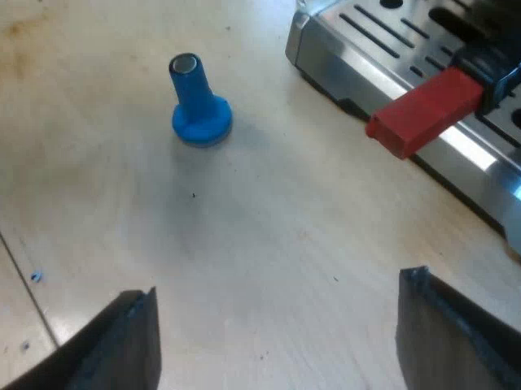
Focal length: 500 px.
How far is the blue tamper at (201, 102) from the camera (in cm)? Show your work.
Real size ≈ 7.4 cm
Endpoints: (199, 58), (203, 146)
Size in pixels = √((203 − 199)² + (146 − 58)²) = 88 px
Depth = focal length × real size / size in pixels = 500 × 7.4 / 88 = 42.0 cm
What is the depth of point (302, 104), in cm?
43.2
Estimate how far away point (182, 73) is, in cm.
36.5
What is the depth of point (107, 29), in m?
0.505
